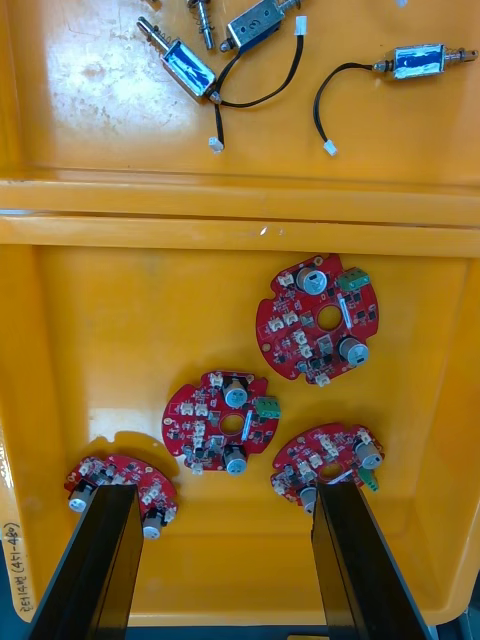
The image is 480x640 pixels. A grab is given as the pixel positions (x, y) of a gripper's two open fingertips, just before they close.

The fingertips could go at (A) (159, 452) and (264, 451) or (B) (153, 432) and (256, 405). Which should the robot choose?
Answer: A

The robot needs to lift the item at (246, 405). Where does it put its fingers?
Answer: [[153, 427], [259, 460]]

